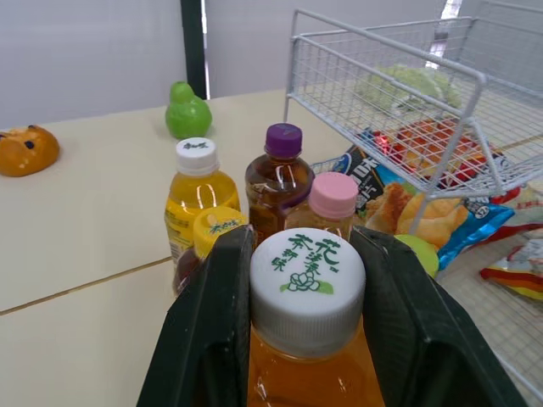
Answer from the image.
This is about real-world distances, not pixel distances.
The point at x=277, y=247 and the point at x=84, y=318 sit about 27.4 cm from each other.
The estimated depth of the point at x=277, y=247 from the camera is 9.1 cm.
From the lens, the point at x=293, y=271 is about 8.3 cm away.
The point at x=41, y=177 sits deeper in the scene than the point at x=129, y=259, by 10.3 cm.
